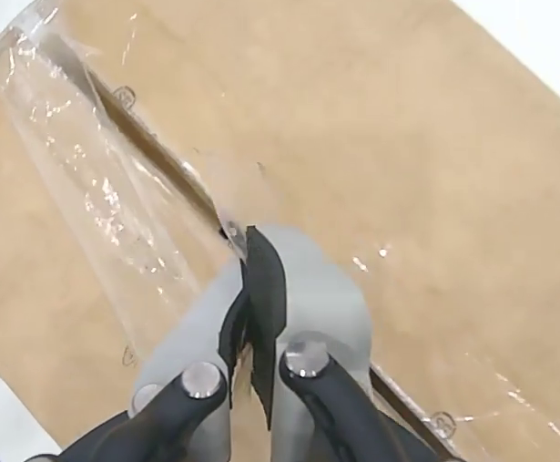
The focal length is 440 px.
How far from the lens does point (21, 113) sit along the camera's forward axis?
0.188 m

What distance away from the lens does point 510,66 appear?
0.176 metres

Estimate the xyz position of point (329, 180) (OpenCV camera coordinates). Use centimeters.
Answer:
(1.8, -1.7, 17.5)

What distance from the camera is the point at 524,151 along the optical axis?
0.567ft

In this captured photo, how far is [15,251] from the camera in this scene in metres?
0.187

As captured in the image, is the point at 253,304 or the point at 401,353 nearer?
the point at 253,304

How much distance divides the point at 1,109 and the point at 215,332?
16.2 centimetres

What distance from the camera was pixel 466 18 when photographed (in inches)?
7.05

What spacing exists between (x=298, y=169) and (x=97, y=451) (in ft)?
0.417

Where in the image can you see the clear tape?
(106, 192)

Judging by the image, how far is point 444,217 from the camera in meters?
0.172

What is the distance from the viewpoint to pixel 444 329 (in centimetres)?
16.8

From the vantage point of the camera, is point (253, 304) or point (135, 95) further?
point (135, 95)

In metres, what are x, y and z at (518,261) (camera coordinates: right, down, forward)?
(0.089, 0.013, 0.169)

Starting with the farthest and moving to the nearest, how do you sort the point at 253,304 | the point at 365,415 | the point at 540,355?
the point at 540,355, the point at 253,304, the point at 365,415

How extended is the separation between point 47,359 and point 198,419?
0.137 m

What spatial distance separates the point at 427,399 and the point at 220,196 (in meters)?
0.109

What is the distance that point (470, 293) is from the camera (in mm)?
168
